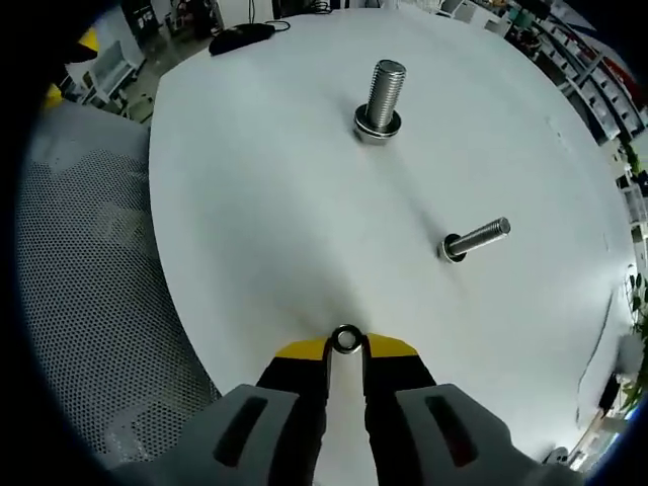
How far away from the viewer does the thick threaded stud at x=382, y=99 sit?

~109 mm

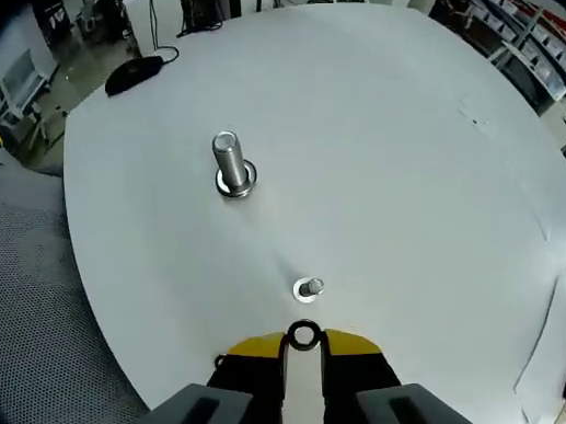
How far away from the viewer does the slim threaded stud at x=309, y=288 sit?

~165 mm

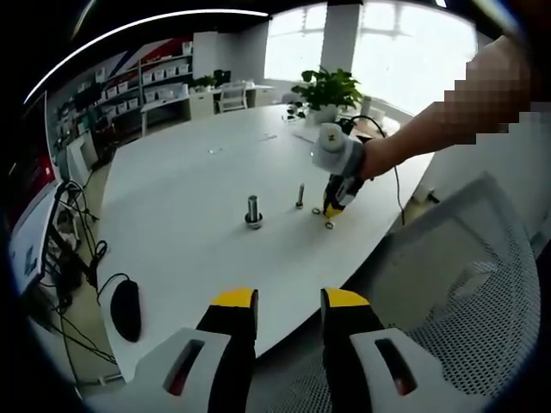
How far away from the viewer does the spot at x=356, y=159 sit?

~260 mm

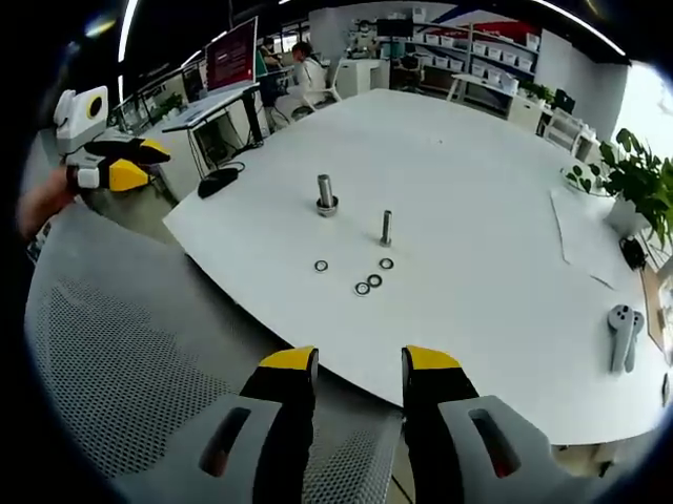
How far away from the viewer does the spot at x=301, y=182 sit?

~416 mm

